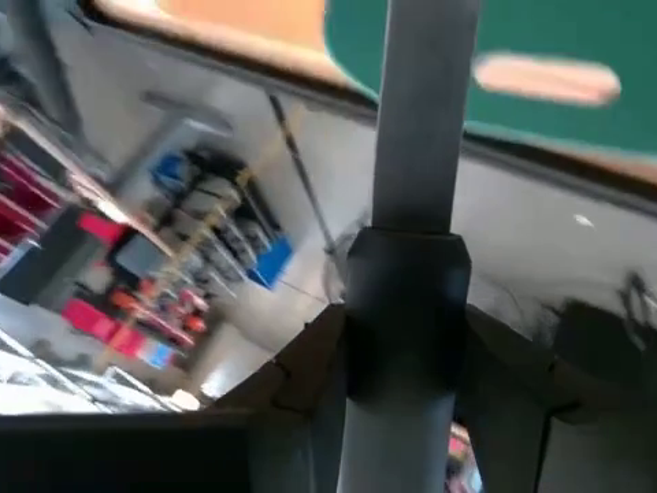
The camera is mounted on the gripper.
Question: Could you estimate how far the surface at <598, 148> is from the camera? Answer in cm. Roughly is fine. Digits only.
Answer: 16

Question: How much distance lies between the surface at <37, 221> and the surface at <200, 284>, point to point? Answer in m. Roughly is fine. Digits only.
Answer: 1.90

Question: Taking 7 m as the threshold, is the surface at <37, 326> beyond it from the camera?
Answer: No

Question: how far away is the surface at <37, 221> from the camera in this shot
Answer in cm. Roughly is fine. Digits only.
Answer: 394

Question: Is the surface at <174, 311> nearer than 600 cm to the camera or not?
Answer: Yes

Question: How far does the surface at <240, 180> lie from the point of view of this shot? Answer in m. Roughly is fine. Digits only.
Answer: 2.89

